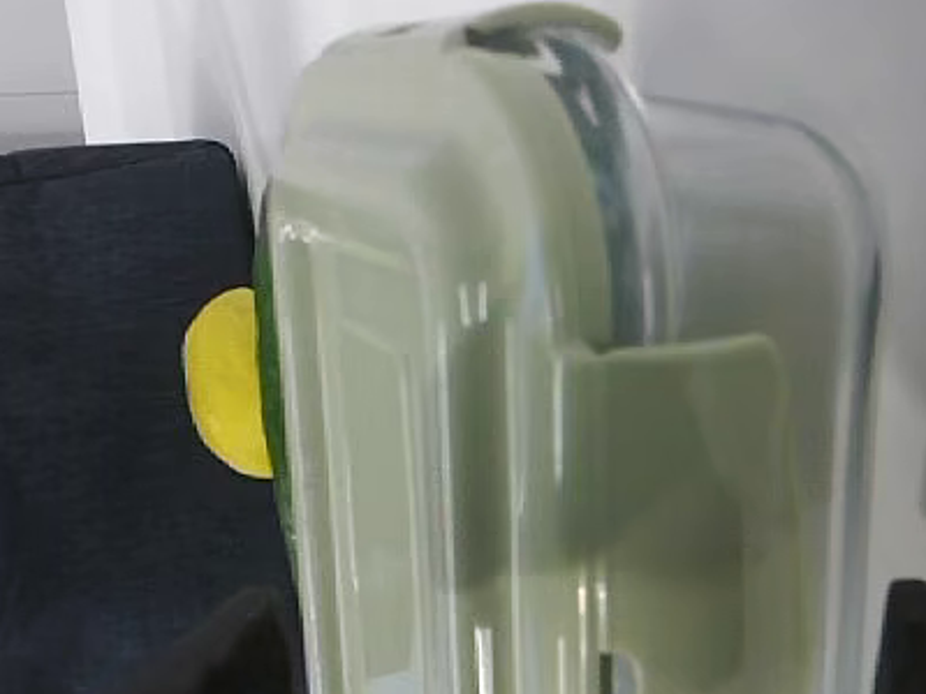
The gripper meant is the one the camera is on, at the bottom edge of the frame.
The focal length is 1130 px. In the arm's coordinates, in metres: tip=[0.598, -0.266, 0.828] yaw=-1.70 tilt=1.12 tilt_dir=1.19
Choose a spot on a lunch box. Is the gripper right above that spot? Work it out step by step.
Lunch box: pixel (538, 558)
Where the gripper would land: (575, 662)
Gap right in the picture ≈ -0.001 m
Gap up in the picture ≈ 0.013 m
Picture right, in the arm's axes = (cos(yaw), sin(yaw)) = (cos(-1.70), sin(-1.70)) = (-0.129, -0.992)
Picture up, in the arm's axes = (-sin(yaw), cos(yaw)) = (0.992, -0.129)
Move = gap right × picture right + gap up × picture up = -0.001 × (-0.129, -0.992) + 0.013 × (0.992, -0.129) = (0.013, -0.001) m
Target = tip + move = (0.598, -0.266) + (0.013, -0.001) = (0.611, -0.267) m
Distance to move = √(0.013² + (-0.001)²) = 0.013 m
Lined up (within 0.02 m)? 0.013 < 0.02, so yes
